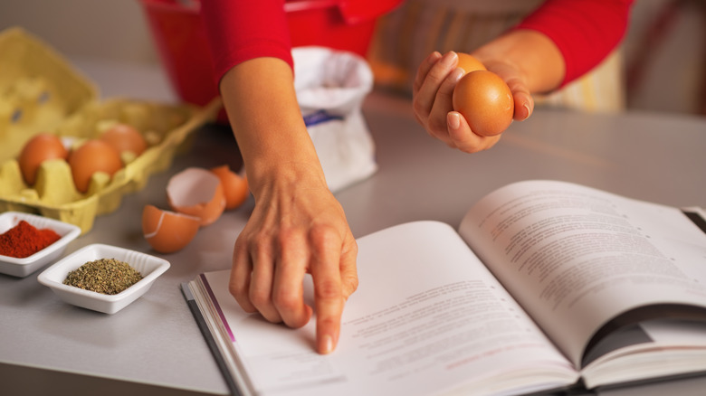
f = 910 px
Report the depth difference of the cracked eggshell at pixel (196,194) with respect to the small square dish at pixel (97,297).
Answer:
16.3 centimeters.
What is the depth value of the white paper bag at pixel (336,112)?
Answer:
81.8 centimeters.
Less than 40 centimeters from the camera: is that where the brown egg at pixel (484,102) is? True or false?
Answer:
False.
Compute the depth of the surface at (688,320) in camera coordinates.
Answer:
61.0 centimeters.
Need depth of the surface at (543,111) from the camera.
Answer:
105.7 centimeters.
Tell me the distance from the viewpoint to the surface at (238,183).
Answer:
79.1 centimeters.
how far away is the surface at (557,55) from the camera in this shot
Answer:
84.1 centimeters.
